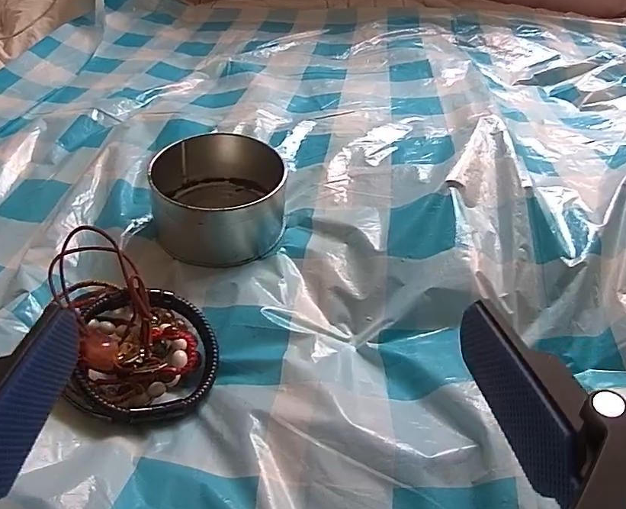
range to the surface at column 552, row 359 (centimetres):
8.9
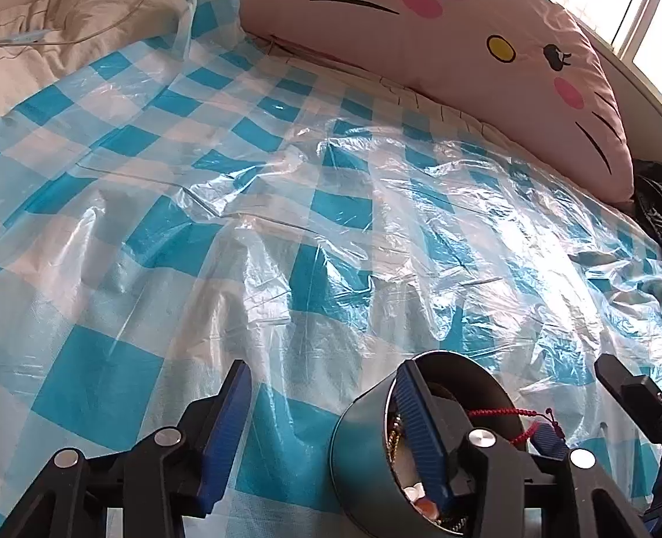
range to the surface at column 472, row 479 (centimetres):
6.7
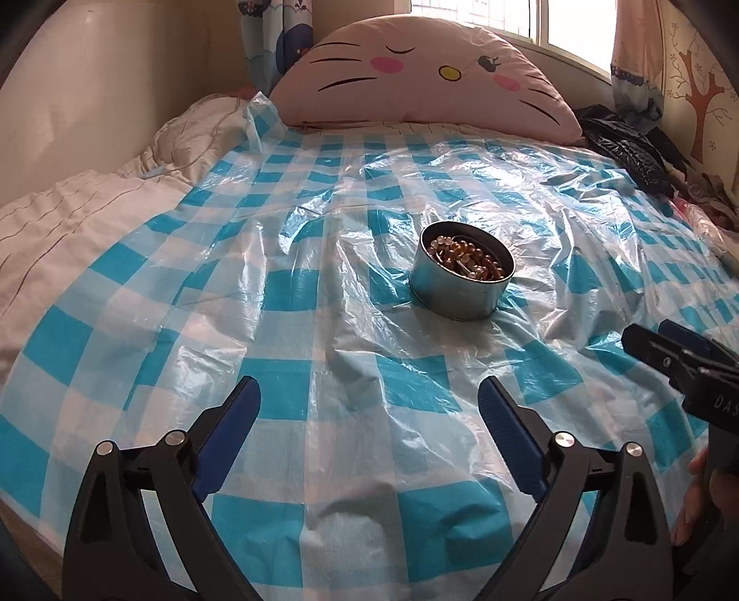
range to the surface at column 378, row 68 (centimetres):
65.2
